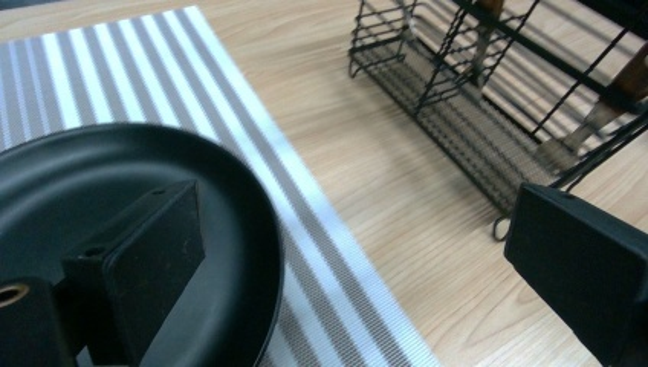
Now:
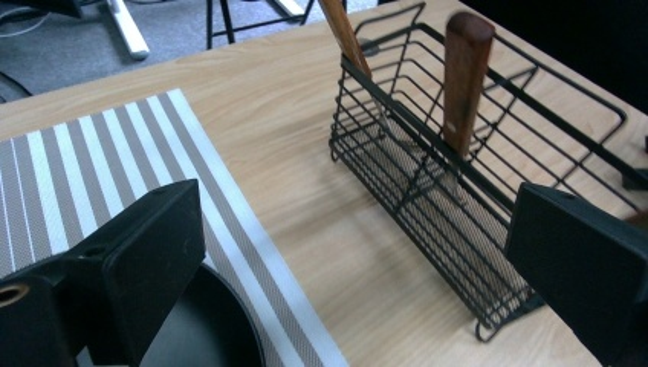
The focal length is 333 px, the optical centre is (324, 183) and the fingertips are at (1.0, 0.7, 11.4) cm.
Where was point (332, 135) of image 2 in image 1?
[352, 47]
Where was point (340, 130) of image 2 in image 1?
[360, 43]
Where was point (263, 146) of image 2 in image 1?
[280, 60]
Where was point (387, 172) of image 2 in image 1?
[408, 83]
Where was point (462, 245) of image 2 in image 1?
[490, 153]
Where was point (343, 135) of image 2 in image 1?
[364, 47]
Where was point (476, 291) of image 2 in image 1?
[499, 195]
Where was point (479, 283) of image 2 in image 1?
[504, 188]
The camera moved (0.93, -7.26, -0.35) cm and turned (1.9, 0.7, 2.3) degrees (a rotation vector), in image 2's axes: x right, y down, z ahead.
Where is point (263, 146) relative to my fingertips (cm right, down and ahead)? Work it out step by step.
In image 1: (280, 60)
Lens distortion: small
With the camera's turn undone = (280, 60) rotated by (-1.9, -0.7, -2.3) degrees = (272, 74)
Disparity in y = 74 - 146 = -72 px
Pixels from centre = 74 - 183 = -109 px
Depth = (focal length * move down - pixels from centre * move ahead) / disparity = (333 * (-7.26) - (-109) * (-0.35)) / (-72) = (-2417.58 - 38.15) / (-72) = -2455.73 / (-72) = 34.1 cm
Right of the camera = (x - centre x) * depth / focal length = (263 - 324) * 34.1 / 333 = -6.2 cm
Down from the camera = (y - centre y) * depth / focal length = (146 - 183) * 34.1 / 333 = -3.8 cm
Offset = (right, down, depth) - fingertips = (-6.2, -3.8, 34.1) - (1.0, 0.7, 11.4) = (-7.2, -4.5, 22.7) cm
Would the fingertips close on that exact spot? no
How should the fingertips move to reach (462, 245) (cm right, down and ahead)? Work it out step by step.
In image 1: (490, 153)
Lens distortion: small
With the camera's turn undone = (490, 153) rotated by (-1.9, -0.7, -2.3) degrees = (483, 158)
Disparity in y = 158 - 245 = -87 px
Pixels from centre = 158 - 183 = -25 px
Depth = (focal length * move down - pixels from centre * move ahead) / disparity = (333 * (-7.26) - (-25) * (-0.35)) / (-87) = (-2417.58 - 8.75) / (-87) = -2426.33 / (-87) = 27.9 cm
Right of the camera = (x - centre x) * depth / focal length = (462 - 324) * 27.9 / 333 = 11.6 cm
Down from the camera = (y - centre y) * depth / focal length = (245 - 183) * 27.9 / 333 = 5.2 cm
Offset = (right, down, depth) - fingertips = (11.6, 5.2, 27.9) - (1.0, 0.7, 11.4) = (10.6, 4.5, 16.5) cm
Would the fingertips close on that exact spot? no
